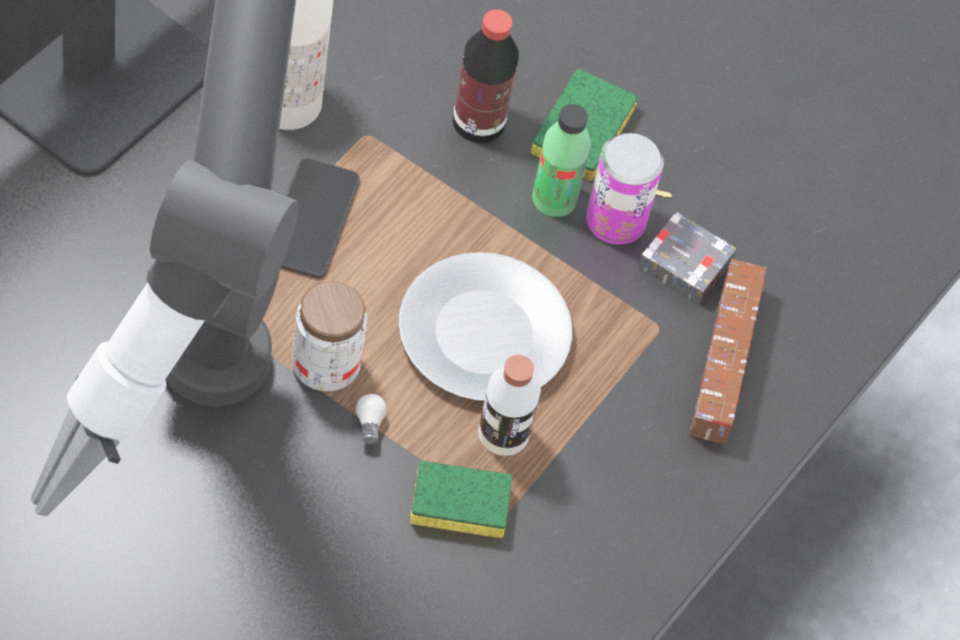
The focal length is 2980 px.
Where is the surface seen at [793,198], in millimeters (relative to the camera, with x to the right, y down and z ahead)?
(342, -133, 3250)

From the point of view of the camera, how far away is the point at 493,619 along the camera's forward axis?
2.94 m

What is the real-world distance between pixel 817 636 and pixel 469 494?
91.3cm

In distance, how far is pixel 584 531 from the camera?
3.00 m

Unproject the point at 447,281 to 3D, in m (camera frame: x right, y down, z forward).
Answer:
(-0.034, -0.041, 3.130)

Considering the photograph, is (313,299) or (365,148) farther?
(365,148)

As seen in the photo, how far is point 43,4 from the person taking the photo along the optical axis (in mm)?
3004

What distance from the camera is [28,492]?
116.43 inches

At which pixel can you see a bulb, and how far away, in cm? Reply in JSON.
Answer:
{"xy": [370, 416], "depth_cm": 301.6}

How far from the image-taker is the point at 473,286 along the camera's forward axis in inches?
123.49

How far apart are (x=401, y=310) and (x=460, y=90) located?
10.31 inches

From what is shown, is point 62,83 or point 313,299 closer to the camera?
point 313,299

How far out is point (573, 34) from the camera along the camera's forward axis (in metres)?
3.34

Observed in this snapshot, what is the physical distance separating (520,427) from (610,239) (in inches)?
11.29

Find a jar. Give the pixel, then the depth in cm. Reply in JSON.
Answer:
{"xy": [329, 336], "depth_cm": 296.4}

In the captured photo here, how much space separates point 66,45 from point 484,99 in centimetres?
44.9

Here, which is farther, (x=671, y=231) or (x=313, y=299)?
(x=671, y=231)

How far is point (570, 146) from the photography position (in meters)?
3.10

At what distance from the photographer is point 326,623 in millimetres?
2917
